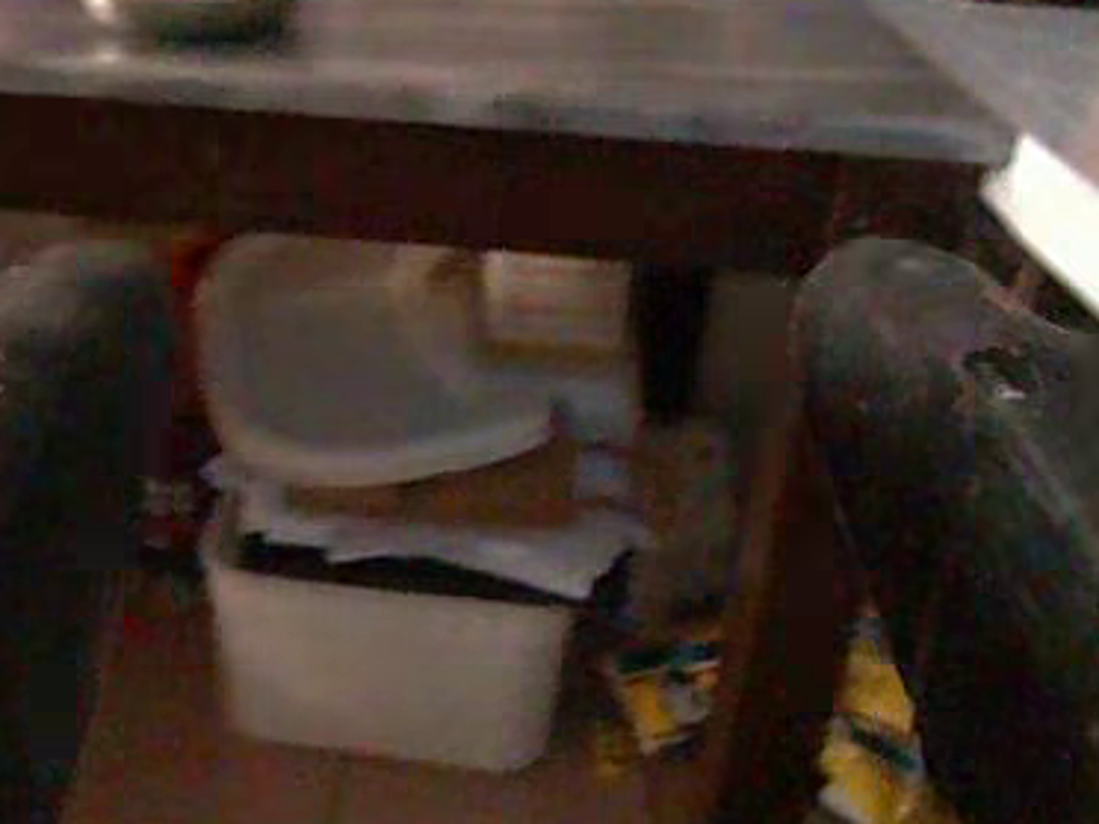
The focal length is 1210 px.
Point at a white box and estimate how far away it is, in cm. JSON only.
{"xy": [444, 680], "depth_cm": 99.3}
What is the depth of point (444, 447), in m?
0.98
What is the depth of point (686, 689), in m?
1.01
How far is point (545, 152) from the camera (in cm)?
58.1
